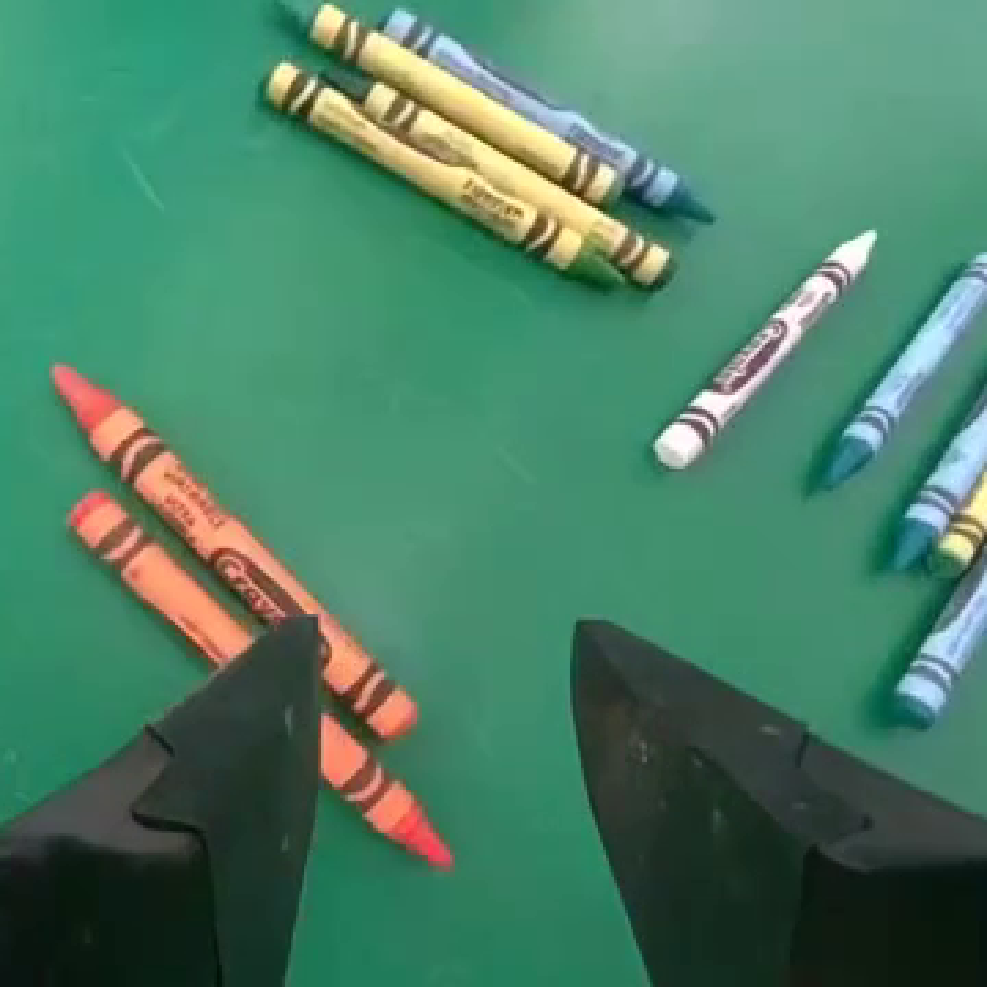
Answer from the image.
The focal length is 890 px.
Input: If the blue-green crayon located at (x=969, y=291) rolls and bumps the red-orange crayon located at (x=261, y=579), does the red-orange crayon located at (x=261, y=579) get pushed right or left as the camera sees it?
A. right
B. left
Output: B
Input: If a right-to-left scan line sweeps across the photo, does it pass the gripper after or before the blue-green crayon located at (x=969, y=291)?
A. before
B. after
Output: B
